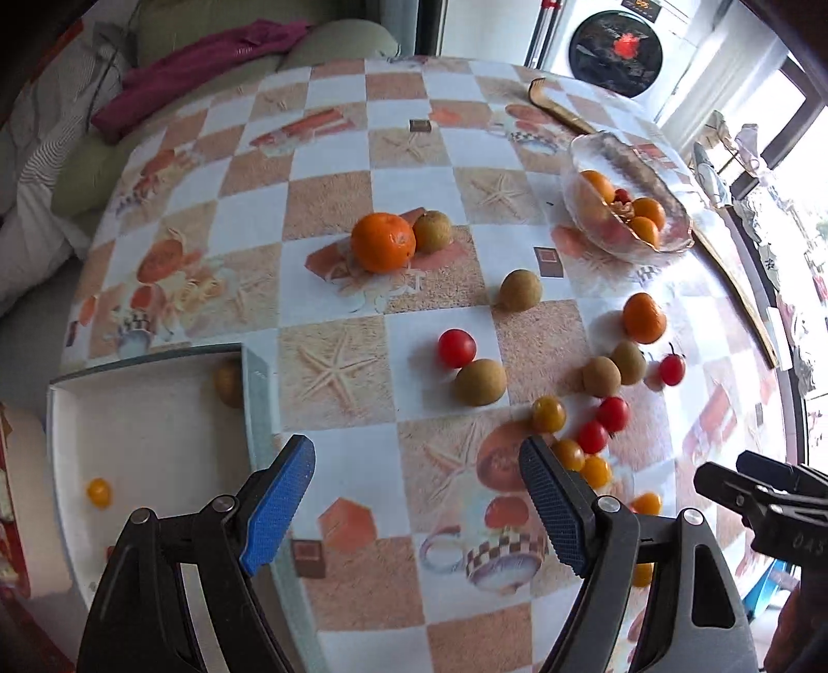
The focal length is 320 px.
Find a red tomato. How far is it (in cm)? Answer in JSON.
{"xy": [457, 348], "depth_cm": 16.8}
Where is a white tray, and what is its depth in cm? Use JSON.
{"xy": [154, 429], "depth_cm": 15.2}
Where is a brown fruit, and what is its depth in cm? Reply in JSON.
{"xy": [227, 382], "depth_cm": 14.5}
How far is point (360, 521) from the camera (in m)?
0.154
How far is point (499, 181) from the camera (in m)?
0.227
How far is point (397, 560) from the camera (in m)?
0.149
